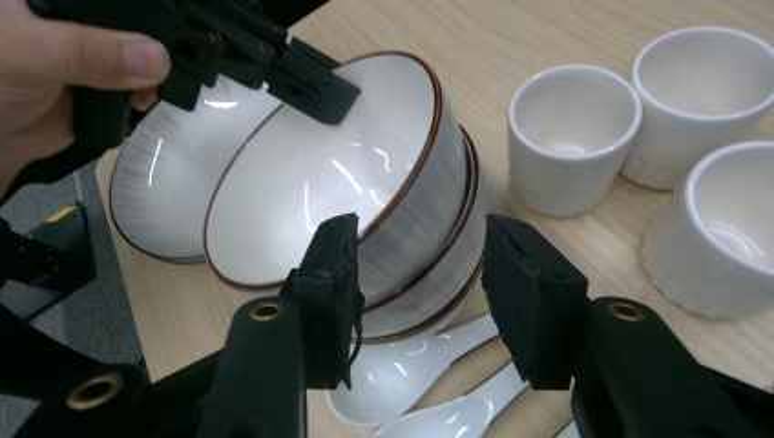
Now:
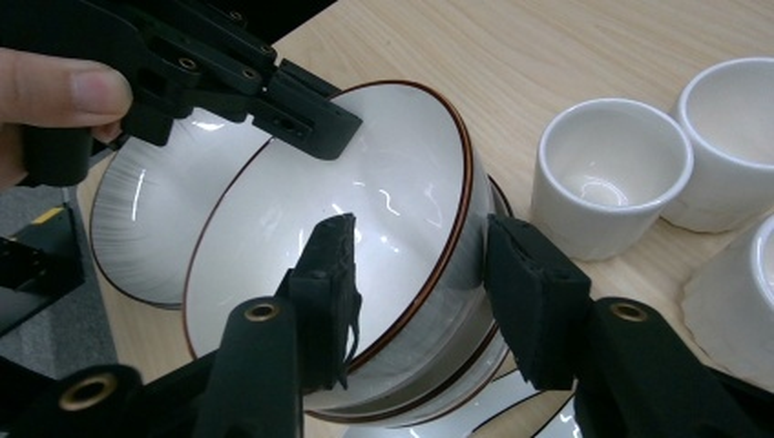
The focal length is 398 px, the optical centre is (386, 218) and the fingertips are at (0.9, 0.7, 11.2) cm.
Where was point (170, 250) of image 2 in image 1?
[182, 216]
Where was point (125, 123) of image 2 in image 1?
[160, 89]
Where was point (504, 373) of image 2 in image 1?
[478, 315]
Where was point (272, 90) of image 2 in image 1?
[285, 62]
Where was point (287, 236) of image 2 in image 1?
[294, 191]
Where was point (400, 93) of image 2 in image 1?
[394, 65]
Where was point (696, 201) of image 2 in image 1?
[652, 157]
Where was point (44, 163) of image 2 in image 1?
[89, 127]
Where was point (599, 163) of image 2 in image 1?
[563, 123]
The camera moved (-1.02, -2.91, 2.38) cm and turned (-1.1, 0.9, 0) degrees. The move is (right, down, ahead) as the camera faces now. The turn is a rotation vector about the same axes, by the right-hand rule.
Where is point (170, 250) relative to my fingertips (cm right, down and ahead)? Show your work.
Match in image 1: (182, 216)
Lens distortion: small
Corrected for the turn = (182, 216) rotated by (1.1, -0.9, 0) degrees = (174, 208)
Parallax in y = 208 − 250 = -42 px
Pixels from centre = 208 − 218 = -10 px
Depth = (focal length × move down − pixels from centre × move ahead) ÷ parallax = (398 × (-2.91) − (-10) × 2.38) ÷ (-42) = (-1158.18 − (-23.8)) ÷ (-42) = -1134.38 ÷ (-42) = 27.0 cm
Right of the camera = (x − centre x) × depth ÷ focal length = (170 − 386) × 27.0 ÷ 398 = -14.7 cm
Down from the camera = (y − centre y) × depth ÷ focal length = (250 − 218) × 27.0 ÷ 398 = 2.2 cm
Offset = (right, down, depth) − fingertips = (-14.7, 2.2, 27.0) − (0.9, 0.7, 11.2) = (-15.6, 1.5, 15.8) cm
Between the fingers? no
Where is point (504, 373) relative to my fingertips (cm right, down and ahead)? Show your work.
Match in image 1: (478, 315)
Lens distortion: small
Corrected for the turn = (478, 315) rotated by (1.1, -0.9, 0) degrees = (471, 307)
Parallax in y = 307 − 373 = -66 px
Pixels from centre = 307 − 218 = 89 px
Depth = (focal length × move down − pixels from centre × move ahead) ÷ parallax = (398 × (-2.91) − 89 × 2.38) ÷ (-66) = (-1158.18 − 211.82) ÷ (-66) = -1370 ÷ (-66) = 20.8 cm
Right of the camera = (x − centre x) × depth ÷ focal length = (504 − 386) × 20.8 ÷ 398 = 6.2 cm
Down from the camera = (y − centre y) × depth ÷ focal length = (373 − 218) × 20.8 ÷ 398 = 8.1 cm
Offset = (right, down, depth) − fingertips = (6.2, 8.1, 20.8) − (0.9, 0.7, 11.2) = (5.3, 7.4, 9.6) cm
Between the fingers? no
